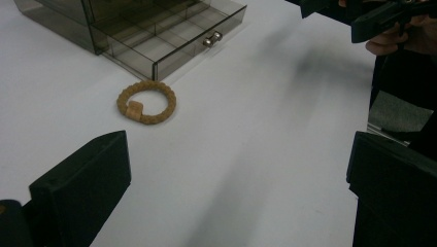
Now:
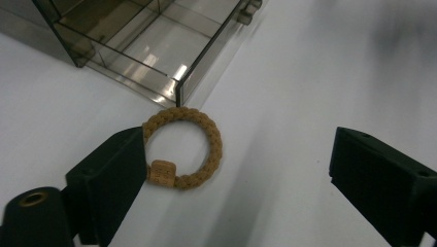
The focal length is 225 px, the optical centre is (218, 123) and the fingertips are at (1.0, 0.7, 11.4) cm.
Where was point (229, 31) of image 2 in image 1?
[196, 49]
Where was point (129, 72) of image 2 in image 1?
[129, 61]
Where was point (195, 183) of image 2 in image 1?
[154, 122]
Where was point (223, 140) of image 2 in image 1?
[178, 104]
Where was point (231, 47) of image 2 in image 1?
[197, 59]
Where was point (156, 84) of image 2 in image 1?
[144, 71]
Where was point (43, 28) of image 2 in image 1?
[83, 26]
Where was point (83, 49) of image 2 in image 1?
[102, 46]
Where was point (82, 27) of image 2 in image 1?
[105, 31]
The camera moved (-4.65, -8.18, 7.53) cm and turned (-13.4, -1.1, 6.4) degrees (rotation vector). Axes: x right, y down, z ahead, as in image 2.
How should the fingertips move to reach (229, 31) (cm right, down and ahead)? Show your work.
Match in image 1: (196, 49)
Lens distortion: small
With the camera's turn undone = (196, 49) rotated by (13.4, 1.1, -6.4) degrees = (186, -12)
Disparity in x = 186 - 229 = -43 px
Pixels from centre = 186 - 218 = -32 px
Depth = (focal length · move right - pixels from centre · move ahead) / disparity = (225 · (-4.65) - (-32) · 7.53) / (-43) = (-1046.25 - (-240.96)) / (-43) = -805.29 / (-43) = 18.7 cm
Right of the camera = (x - centre x) · depth / focal length = (229 - 218) · 18.7 / 225 = 0.9 cm
Down from the camera = (y - centre y) · depth / focal length = (31 - 123) · 18.7 / 225 = -7.6 cm
From the fingertips = (right, down, depth) - fingertips = (0.9, -7.6, 18.7) - (1.0, 0.7, 11.4) = (-0.1, -8.3, 7.3) cm
Between the fingers? no
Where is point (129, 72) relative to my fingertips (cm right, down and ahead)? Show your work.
Match in image 1: (129, 61)
Lens distortion: small
With the camera's turn undone = (129, 61) rotated by (13.4, 1.1, -6.4) degrees = (116, 12)
Disparity in y = 12 - 72 = -60 px
Pixels from centre = 12 - 123 = -111 px
Depth = (focal length · move down - pixels from centre · move ahead) / disparity = (225 · (-8.18) - (-111) · 7.53) / (-60) = (-1840.5 - (-835.83)) / (-60) = -1004.67 / (-60) = 16.7 cm
Right of the camera = (x - centre x) · depth / focal length = (129 - 218) · 16.7 / 225 = -6.6 cm
Down from the camera = (y - centre y) · depth / focal length = (72 - 123) · 16.7 / 225 = -3.8 cm
From the fingertips = (right, down, depth) - fingertips = (-6.6, -3.8, 16.7) - (1.0, 0.7, 11.4) = (-7.6, -4.5, 5.3) cm
Between the fingers? no
